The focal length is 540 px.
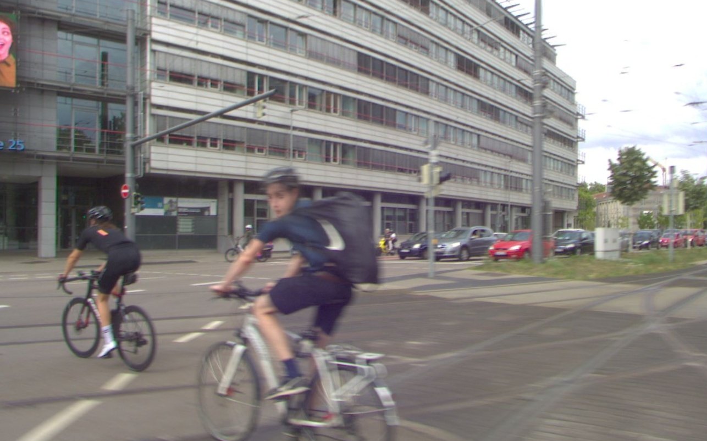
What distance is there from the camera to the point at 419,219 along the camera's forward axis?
1791 inches

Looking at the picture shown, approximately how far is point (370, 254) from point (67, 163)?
95.2 ft

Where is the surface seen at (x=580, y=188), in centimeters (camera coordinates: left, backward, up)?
(-3373, -7837, 463)

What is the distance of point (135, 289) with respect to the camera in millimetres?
5766

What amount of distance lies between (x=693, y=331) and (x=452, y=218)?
139ft

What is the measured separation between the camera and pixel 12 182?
31045mm

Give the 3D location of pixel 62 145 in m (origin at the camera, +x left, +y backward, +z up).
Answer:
(13.90, -26.64, 3.46)

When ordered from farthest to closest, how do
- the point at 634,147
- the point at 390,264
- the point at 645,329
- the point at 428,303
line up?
the point at 634,147, the point at 428,303, the point at 645,329, the point at 390,264

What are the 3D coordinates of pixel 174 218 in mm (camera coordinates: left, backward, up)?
(10316, -31733, 118)

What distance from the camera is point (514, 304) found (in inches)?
451

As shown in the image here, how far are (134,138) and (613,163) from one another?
24.5 metres

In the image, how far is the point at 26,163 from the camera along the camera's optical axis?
26.9 meters

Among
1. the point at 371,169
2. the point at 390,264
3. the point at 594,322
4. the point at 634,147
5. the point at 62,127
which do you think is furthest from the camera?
the point at 371,169

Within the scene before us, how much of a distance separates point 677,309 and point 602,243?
15.5 m

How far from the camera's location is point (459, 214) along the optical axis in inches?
1957

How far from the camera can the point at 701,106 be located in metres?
17.4

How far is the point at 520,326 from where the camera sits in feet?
28.5

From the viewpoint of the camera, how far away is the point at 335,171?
36961mm

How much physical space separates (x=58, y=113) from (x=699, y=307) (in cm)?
2830

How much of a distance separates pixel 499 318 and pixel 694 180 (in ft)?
111

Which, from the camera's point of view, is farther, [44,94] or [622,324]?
[44,94]

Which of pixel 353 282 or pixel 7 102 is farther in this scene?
pixel 7 102

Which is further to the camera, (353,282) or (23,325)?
(23,325)
